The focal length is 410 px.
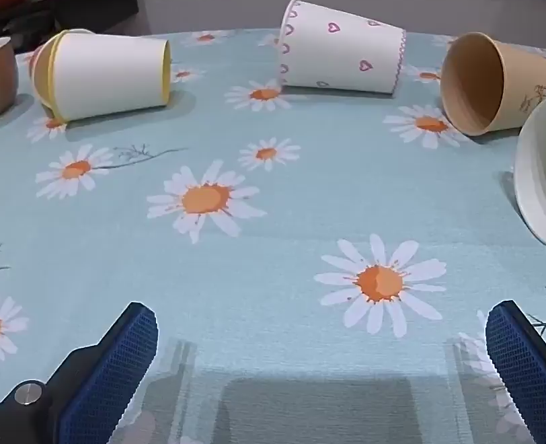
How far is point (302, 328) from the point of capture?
0.154 meters

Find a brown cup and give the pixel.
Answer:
(503, 83)

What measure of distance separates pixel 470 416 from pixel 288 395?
0.206 ft

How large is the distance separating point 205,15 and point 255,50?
2.257ft

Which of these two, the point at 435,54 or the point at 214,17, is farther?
the point at 214,17

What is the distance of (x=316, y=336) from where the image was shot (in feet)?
0.495

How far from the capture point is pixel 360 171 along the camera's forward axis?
0.754 feet

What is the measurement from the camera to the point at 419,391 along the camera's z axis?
0.421ft

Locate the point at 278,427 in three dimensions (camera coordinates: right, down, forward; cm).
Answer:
(0.0, 6.8, 12.5)

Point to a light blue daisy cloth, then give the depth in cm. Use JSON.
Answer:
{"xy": [318, 214], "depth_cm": 20.4}

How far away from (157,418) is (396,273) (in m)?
0.113

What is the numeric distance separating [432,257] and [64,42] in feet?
0.960

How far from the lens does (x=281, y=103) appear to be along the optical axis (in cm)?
30.5

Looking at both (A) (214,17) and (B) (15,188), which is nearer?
(B) (15,188)

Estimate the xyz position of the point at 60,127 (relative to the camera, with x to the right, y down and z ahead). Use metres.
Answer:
(-0.182, -0.076, 0.311)

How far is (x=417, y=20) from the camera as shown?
87.3 cm

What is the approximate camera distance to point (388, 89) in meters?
0.292

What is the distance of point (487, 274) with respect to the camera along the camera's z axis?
0.163 metres
